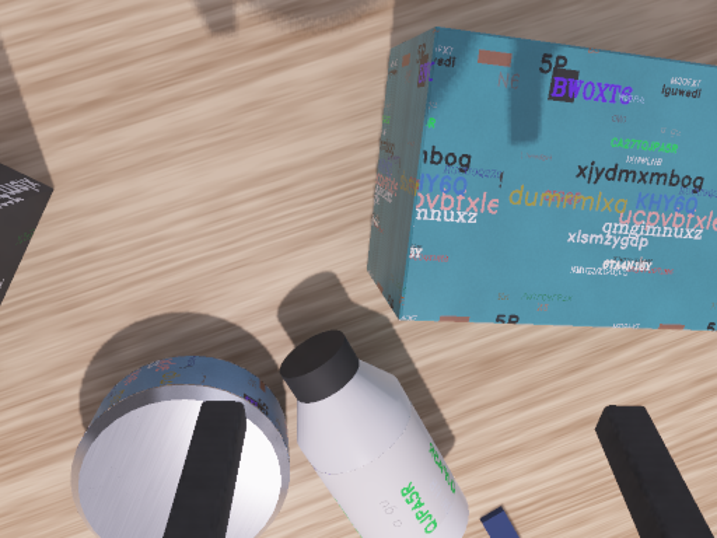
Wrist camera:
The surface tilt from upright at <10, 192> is 0°.
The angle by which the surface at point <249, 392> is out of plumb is 0°.
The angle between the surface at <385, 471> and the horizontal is 8°.
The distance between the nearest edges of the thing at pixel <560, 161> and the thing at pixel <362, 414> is 24 mm.
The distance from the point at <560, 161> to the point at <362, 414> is 116 mm.
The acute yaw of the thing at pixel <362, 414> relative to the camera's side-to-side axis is 62°.
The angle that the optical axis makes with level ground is 71°.
